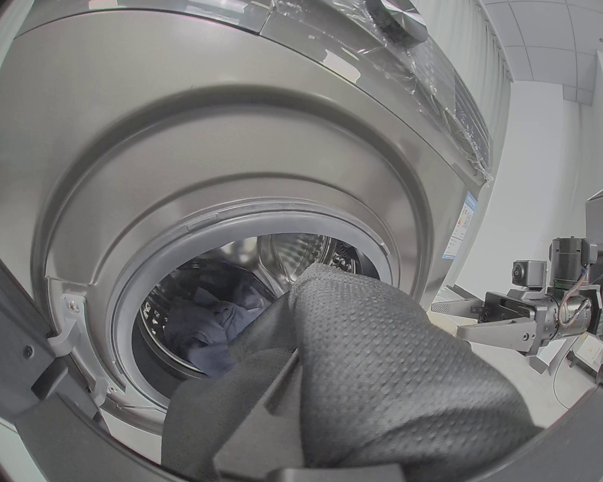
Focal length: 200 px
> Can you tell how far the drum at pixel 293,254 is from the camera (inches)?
Estimated at 19.5 inches.
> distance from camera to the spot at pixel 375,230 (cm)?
Somewhere near 18.0 centimetres.
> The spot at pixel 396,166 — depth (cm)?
Roughly 15.3 centimetres from the viewpoint.
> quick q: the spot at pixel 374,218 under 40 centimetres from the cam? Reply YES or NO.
YES.
